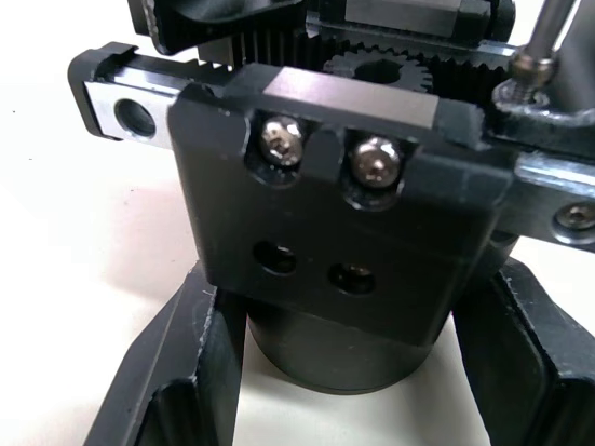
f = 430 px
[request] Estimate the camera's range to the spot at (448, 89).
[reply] 68mm
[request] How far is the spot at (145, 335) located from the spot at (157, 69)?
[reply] 40mm
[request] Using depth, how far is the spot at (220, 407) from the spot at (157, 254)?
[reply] 59mm
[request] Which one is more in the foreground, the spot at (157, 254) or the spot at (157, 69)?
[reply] the spot at (157, 69)
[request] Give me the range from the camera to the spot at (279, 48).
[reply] 72mm
